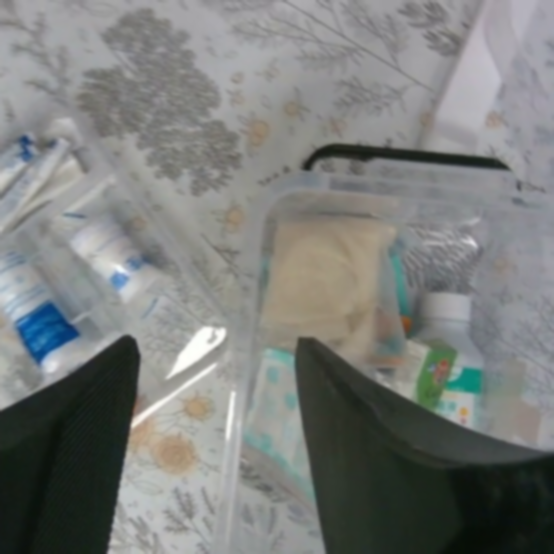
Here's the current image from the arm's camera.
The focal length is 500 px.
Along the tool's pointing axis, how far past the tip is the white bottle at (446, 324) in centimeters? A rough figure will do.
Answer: approximately 11 centimeters
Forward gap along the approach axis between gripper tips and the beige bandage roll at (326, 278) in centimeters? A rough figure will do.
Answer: approximately 10 centimeters
